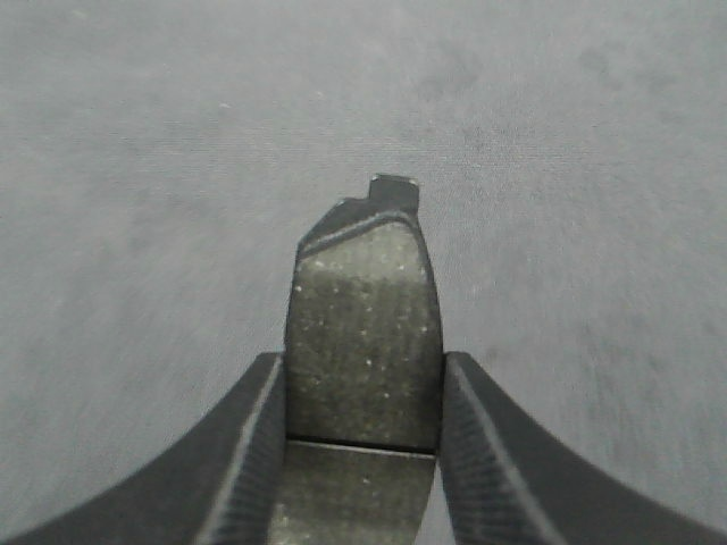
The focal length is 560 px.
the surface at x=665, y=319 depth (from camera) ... 309 mm.
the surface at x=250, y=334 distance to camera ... 320 mm.
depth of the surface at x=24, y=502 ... 287 mm.
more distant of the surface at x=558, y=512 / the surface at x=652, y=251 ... The surface at x=652, y=251.
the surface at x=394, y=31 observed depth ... 438 mm.
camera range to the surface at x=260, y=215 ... 359 mm.
